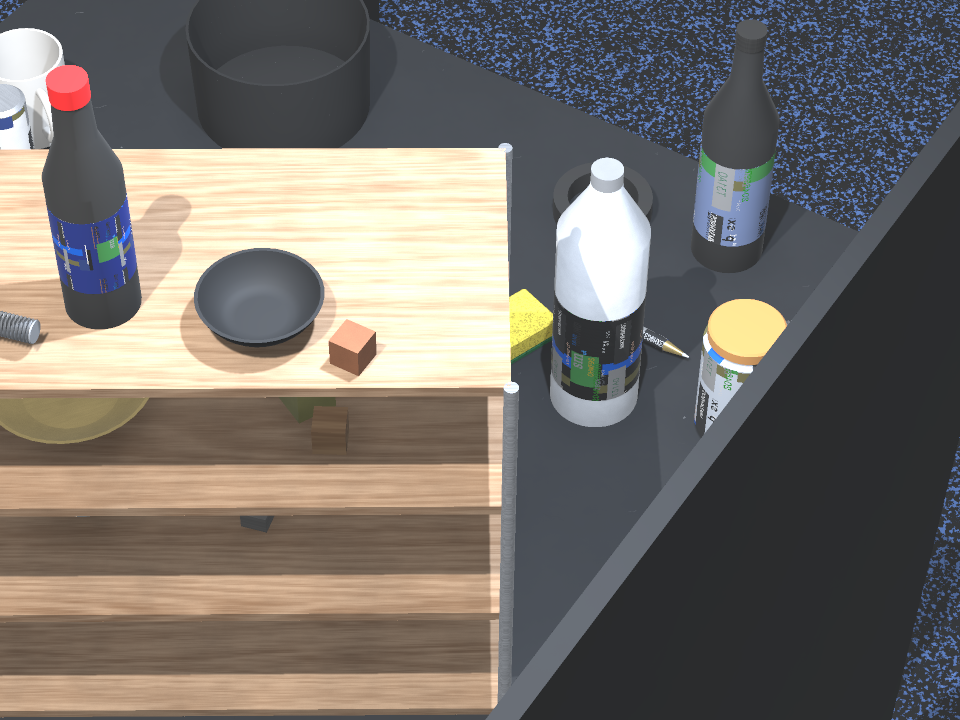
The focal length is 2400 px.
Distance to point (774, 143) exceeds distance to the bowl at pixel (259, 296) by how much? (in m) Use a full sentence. The additional distance from the camera to point (774, 143), beyond the bowl at pixel (259, 296), is 0.53m.
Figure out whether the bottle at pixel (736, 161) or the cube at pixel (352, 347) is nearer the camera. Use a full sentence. Comparing the cube at pixel (352, 347) with the bottle at pixel (736, 161), the nearer to the camera is the cube.
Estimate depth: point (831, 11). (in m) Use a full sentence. The distance between the lens and point (831, 11) is 4.25m.
